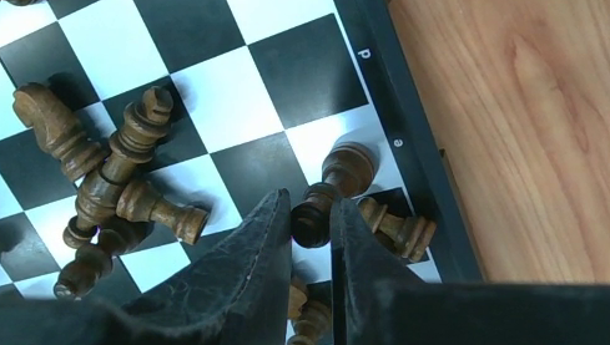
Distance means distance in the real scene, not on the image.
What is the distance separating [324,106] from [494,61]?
5.8 cm

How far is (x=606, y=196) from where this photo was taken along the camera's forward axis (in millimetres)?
184

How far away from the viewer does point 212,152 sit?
0.198 metres

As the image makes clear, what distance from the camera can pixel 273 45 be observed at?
17.3 centimetres

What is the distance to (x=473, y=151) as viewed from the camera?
0.189 metres

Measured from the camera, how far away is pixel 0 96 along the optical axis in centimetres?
21.2

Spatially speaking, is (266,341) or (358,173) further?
(358,173)

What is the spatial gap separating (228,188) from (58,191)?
0.077 metres

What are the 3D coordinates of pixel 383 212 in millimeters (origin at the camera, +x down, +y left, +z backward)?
(13, -27, -181)

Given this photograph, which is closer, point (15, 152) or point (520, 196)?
point (520, 196)

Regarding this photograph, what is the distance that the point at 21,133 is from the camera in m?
0.217

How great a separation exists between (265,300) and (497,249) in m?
0.139

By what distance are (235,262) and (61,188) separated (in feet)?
0.516

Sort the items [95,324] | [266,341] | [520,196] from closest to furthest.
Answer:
[95,324]
[266,341]
[520,196]

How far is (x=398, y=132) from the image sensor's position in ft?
0.576

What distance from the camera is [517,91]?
0.575ft

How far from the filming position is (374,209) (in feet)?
0.597

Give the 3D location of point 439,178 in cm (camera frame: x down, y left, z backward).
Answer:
(0.2, -4.6, -18.1)

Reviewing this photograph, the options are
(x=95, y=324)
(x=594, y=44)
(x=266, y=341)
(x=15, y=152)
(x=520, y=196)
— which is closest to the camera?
(x=95, y=324)

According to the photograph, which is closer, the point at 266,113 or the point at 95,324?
the point at 95,324

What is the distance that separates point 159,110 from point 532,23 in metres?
0.125

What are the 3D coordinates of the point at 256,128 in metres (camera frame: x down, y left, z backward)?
(-0.015, 0.017, -0.189)

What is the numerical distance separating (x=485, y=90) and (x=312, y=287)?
0.100 meters
